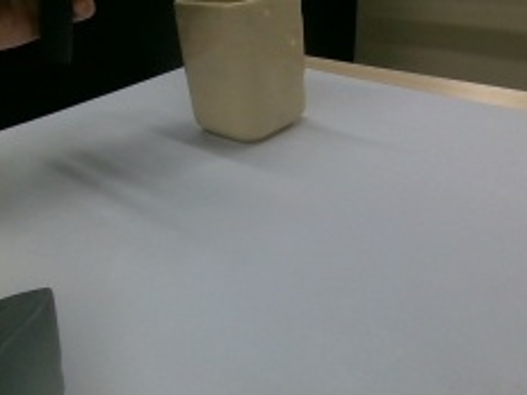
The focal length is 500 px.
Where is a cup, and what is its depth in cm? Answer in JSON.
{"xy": [242, 35], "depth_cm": 36.5}
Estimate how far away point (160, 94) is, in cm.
56.5
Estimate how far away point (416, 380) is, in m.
0.210
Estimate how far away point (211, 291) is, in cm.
27.5
